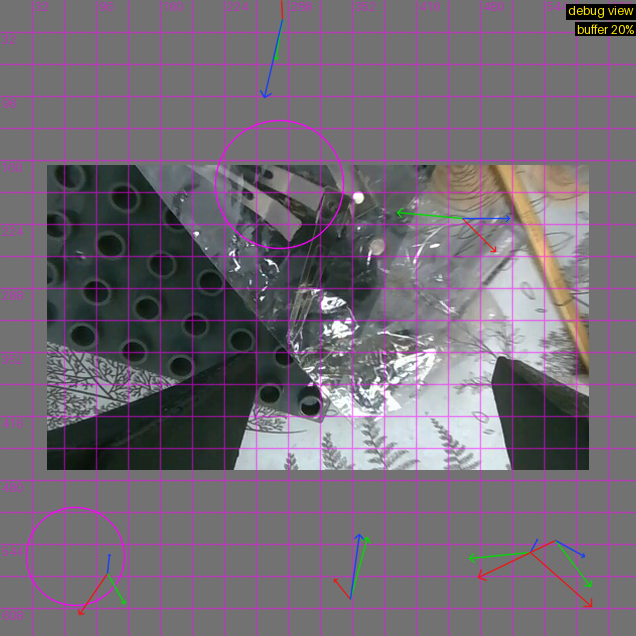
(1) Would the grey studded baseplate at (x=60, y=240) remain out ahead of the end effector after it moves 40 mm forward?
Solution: no
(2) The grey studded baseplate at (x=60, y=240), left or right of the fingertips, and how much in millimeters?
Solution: 94 mm to the left, approximately.
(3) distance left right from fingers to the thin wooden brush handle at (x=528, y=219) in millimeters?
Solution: Roughly 60 mm to the right.
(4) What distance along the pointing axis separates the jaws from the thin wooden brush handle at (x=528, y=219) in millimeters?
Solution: 53 mm ahead.
